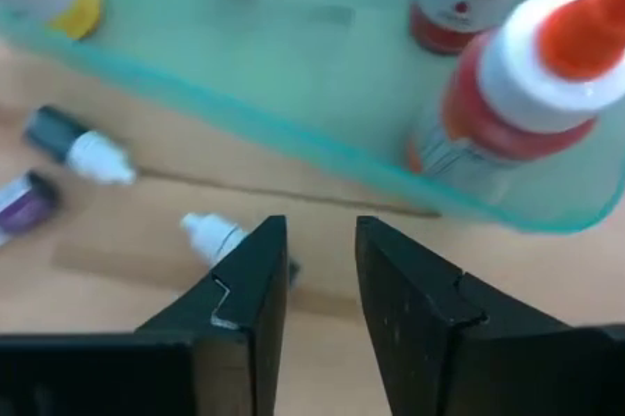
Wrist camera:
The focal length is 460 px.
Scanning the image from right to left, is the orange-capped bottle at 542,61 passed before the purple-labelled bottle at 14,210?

yes

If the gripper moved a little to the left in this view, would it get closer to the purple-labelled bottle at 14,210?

yes

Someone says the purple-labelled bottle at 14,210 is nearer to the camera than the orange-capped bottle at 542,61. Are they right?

no

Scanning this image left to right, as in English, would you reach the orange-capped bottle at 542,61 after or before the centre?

after

